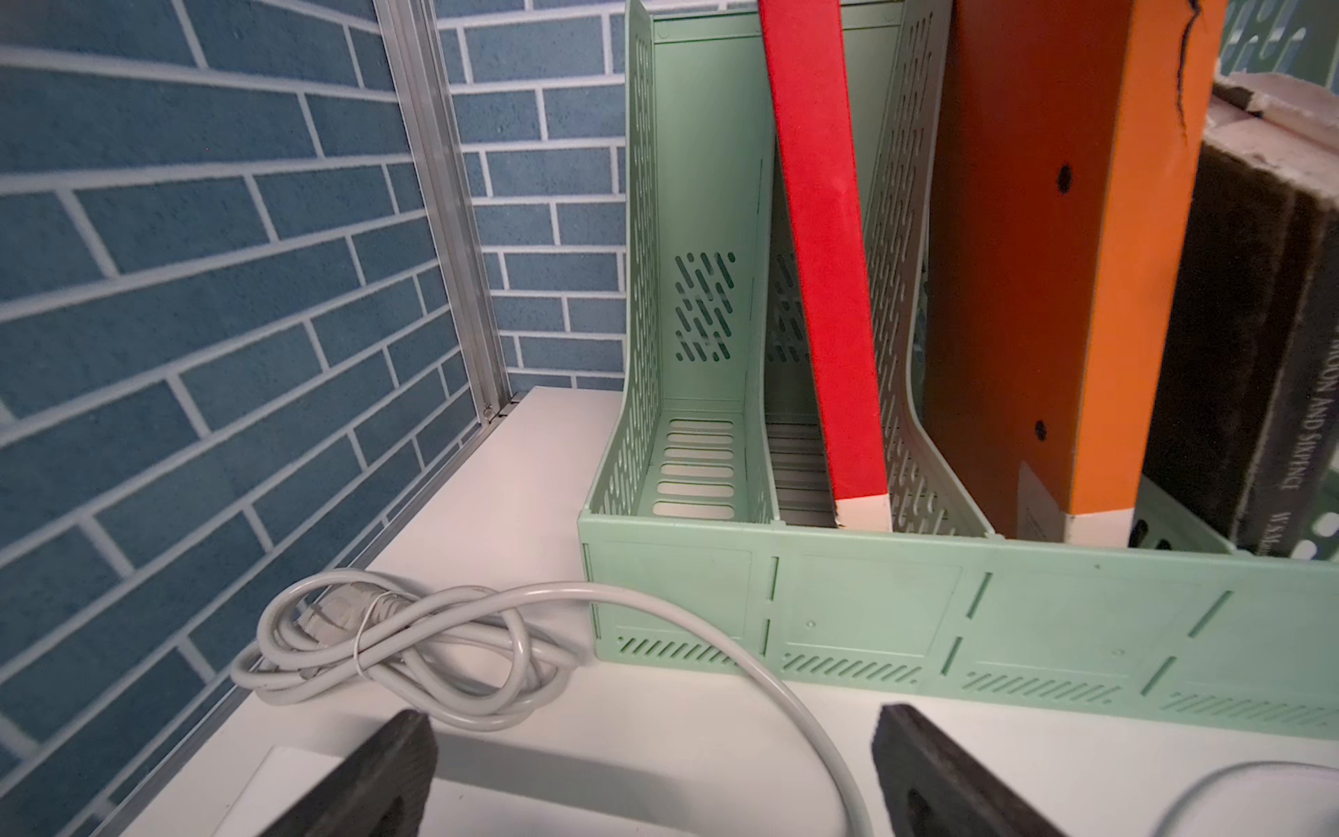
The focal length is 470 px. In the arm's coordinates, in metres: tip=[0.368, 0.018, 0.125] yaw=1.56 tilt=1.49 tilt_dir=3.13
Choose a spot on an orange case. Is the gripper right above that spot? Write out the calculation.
Orange case: pixel (1053, 268)
Going straight down, the gripper lands: below the image
Offset right in the image ~ 0.139 m
Offset up in the image ~ 0.113 m
Image right, in the arm's axes = (cos(yaw), sin(yaw)) = (cos(1.56), sin(1.56)) = (0.011, 1.000)
Image up, in the arm's axes = (-sin(yaw), cos(yaw)) = (-1.000, 0.011)
Move = offset right * image right + offset up * image up = 0.139 * (0.011, 1.000) + 0.113 * (-1.000, 0.011) = (-0.111, 0.140) m
Goal = tip + move = (0.368, 0.018) + (-0.111, 0.140) = (0.257, 0.158) m
Length of the move = sqrt((-0.111)**2 + 0.140**2) = 0.179 m
Lined up (within 0.02 m)? 0.179 >= 0.02, so no
